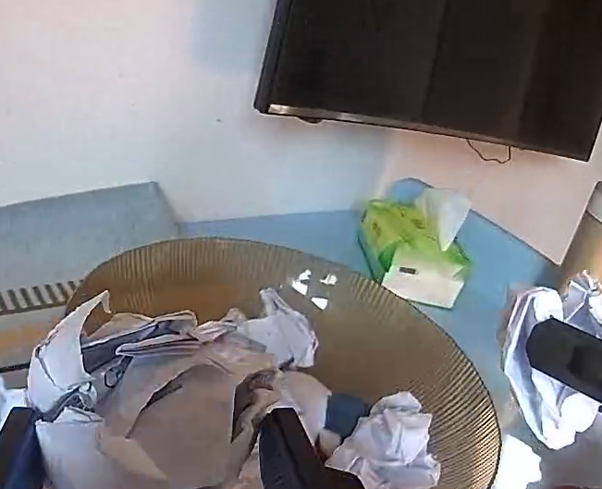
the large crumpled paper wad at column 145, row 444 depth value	9.8 cm
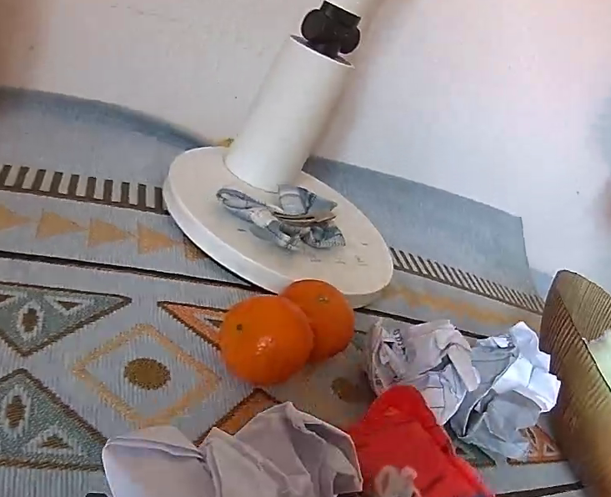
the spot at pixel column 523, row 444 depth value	25.6 cm
